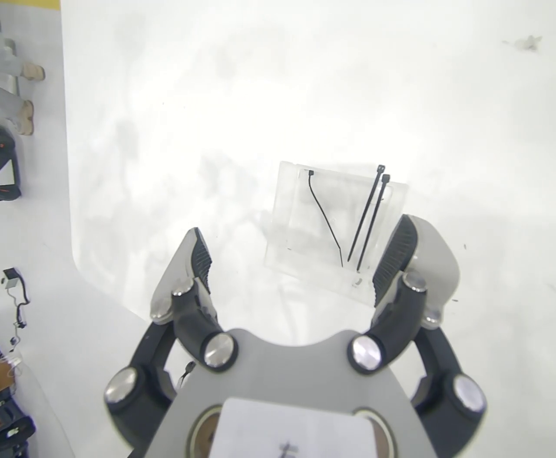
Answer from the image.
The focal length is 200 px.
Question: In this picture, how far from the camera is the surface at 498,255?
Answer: 145 millimeters

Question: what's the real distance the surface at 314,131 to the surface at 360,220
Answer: 90 millimeters

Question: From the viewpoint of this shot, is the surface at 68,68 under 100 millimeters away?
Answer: No

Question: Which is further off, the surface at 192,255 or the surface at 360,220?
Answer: The surface at 360,220

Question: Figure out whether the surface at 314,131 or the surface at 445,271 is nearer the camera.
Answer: The surface at 445,271

